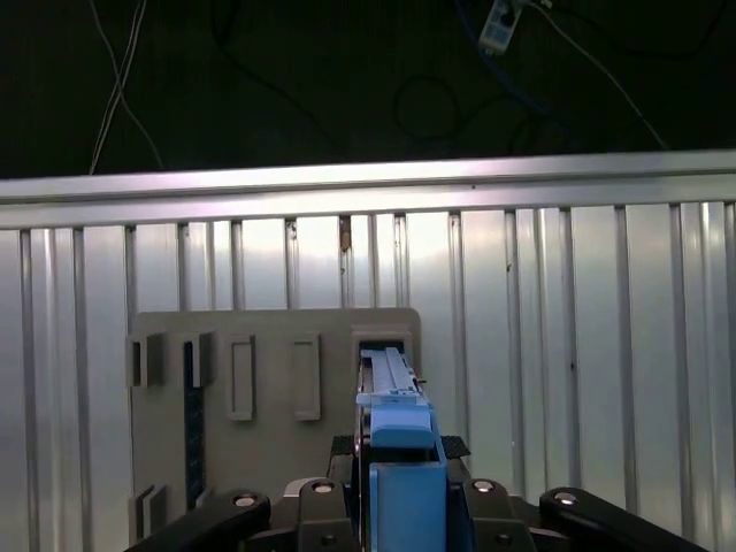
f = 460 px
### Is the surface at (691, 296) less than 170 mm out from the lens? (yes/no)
No

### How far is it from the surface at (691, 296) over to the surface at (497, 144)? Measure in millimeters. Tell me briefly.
Somewhere around 910 mm.

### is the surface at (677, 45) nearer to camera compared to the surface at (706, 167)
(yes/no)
No

